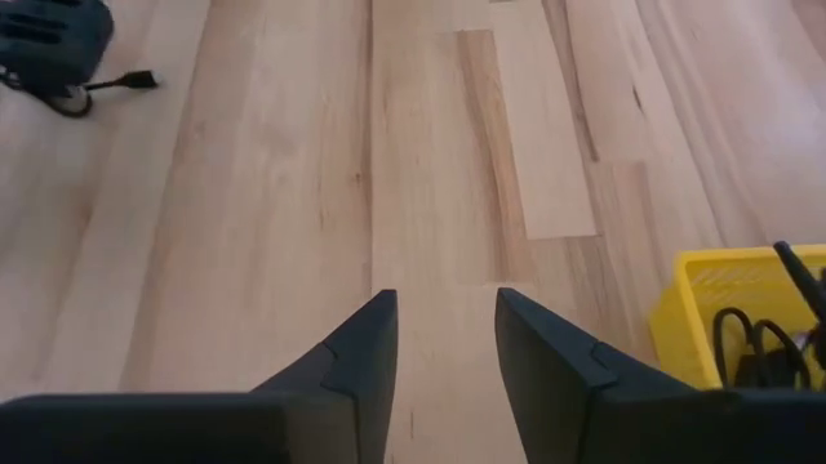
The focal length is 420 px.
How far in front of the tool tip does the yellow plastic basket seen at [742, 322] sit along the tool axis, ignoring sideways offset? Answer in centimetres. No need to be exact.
9 cm

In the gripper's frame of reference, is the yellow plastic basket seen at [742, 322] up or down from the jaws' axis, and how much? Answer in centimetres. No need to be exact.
6 cm down

